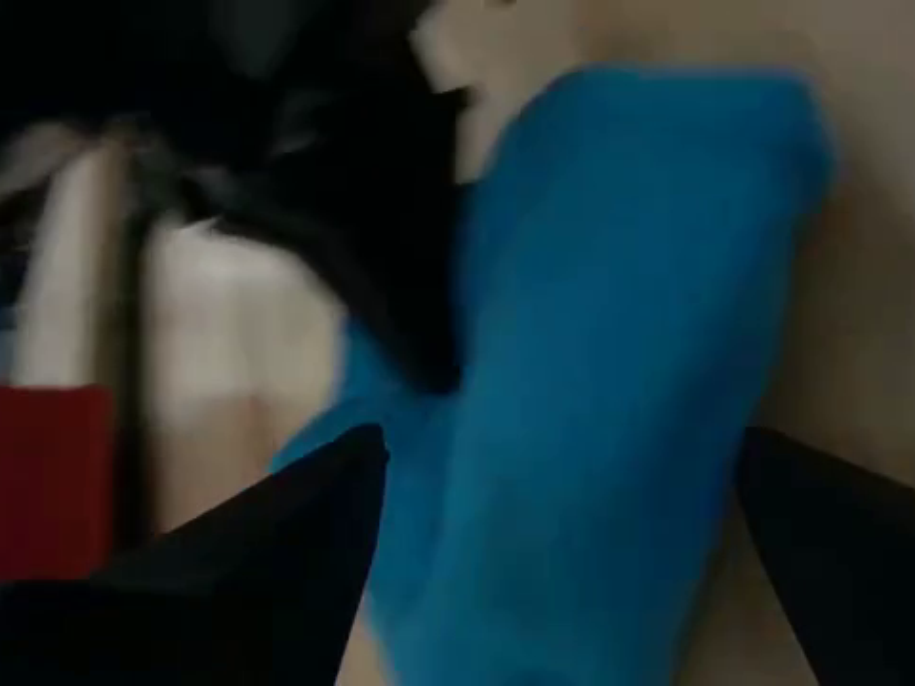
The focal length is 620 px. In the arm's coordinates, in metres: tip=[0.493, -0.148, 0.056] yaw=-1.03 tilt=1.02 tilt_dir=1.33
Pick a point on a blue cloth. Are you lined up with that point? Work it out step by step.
Blue cloth: pixel (650, 189)
Going straight down, the gripper lands at: (602, 459)
Offset right in the picture ≈ 0.015 m
Offset up in the picture ≈ 0.050 m
Picture right, in the arm's axes = (cos(yaw), sin(yaw)) = (cos(-1.03), sin(-1.03)) = (0.515, -0.857)
Picture up, in the arm's axes = (-sin(yaw), cos(yaw)) = (0.857, 0.515)
Move = offset right · picture right + offset up · picture up = 0.015 · (0.515, -0.857) + 0.050 · (0.857, 0.515) = (0.051, 0.013) m
New position = tip + move = (0.493, -0.148) + (0.051, 0.013) = (0.544, -0.135) m
Distance to move = √(0.051² + 0.013²) = 0.053 m
Lined up (within 0.02 m)? 0.053 ≥ 0.02, so no
